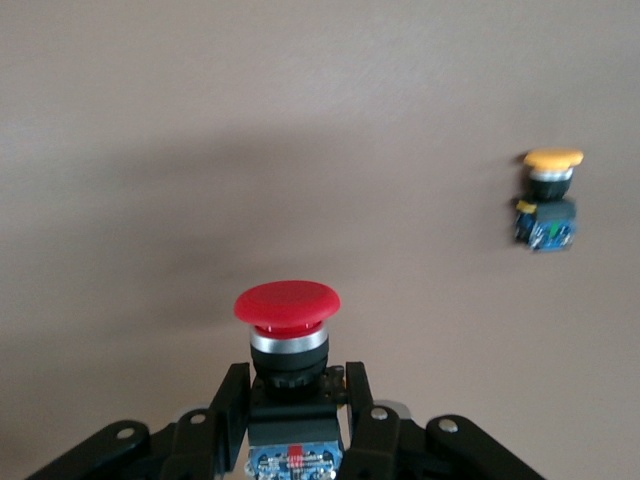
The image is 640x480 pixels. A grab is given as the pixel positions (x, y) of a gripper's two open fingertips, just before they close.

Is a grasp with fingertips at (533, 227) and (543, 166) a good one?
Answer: No

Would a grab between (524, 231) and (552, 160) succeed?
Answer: No

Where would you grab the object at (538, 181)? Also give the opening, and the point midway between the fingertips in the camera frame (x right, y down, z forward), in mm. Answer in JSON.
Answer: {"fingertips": [[506, 202], [572, 194]], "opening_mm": 56, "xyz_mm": [179, -36, 317]}

